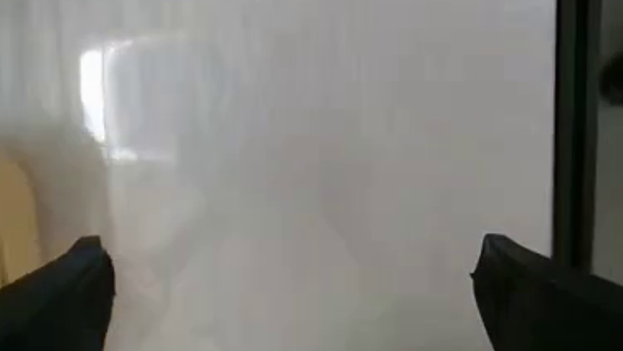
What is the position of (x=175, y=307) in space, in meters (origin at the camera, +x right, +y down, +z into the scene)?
(-0.070, 0.067, 0.267)

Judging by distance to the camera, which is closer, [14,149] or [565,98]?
[14,149]

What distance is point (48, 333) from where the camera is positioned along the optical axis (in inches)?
2.86

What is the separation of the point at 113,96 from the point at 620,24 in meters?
1.163

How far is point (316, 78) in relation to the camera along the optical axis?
26.6 centimetres

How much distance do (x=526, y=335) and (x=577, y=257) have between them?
0.691 feet

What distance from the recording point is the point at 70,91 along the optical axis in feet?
0.830

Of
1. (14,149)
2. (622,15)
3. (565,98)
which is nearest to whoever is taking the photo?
(14,149)

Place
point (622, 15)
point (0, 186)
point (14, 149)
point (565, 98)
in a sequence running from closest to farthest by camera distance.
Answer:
point (0, 186)
point (14, 149)
point (565, 98)
point (622, 15)

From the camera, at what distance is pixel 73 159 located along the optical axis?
256 millimetres

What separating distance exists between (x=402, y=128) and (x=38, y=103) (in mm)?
181

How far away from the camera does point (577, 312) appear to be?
82 millimetres

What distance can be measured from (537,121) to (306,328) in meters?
0.154

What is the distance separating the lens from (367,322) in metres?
0.276

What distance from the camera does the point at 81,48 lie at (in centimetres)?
25.4

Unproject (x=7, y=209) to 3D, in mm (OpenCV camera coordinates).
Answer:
(-127, 14, 210)

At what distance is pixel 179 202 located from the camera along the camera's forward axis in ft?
0.863

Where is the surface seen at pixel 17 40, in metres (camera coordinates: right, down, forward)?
(-0.148, -0.068, 0.251)

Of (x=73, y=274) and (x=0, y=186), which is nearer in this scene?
(x=73, y=274)

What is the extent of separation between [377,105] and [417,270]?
0.278 ft

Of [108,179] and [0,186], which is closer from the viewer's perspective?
[0,186]

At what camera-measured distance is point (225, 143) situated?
264mm

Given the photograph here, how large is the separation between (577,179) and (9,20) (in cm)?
29.4
